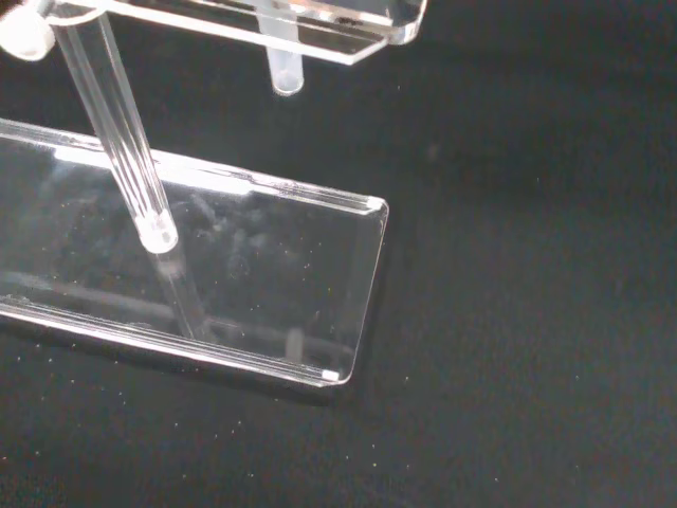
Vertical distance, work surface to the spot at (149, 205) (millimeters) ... 39
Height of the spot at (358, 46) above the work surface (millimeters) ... 172
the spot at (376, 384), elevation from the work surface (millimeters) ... 0
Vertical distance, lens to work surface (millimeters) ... 261
